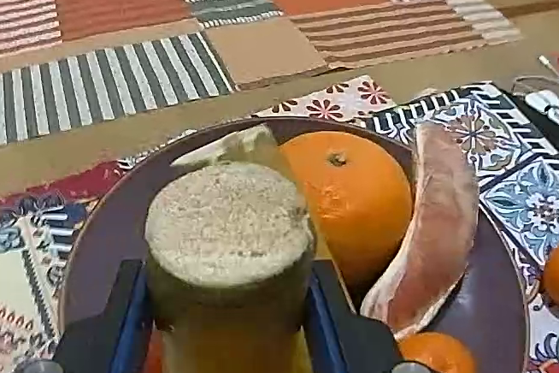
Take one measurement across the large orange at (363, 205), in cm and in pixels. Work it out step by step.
Physical span: about 5.8 cm
Edge pixels: (328, 131), (390, 260)
Span in the image = sqrt((390 - 328)^2 + (260 - 131)^2) = 143 px
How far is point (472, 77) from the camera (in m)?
0.664
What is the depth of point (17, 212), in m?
0.477
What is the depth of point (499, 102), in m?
0.330
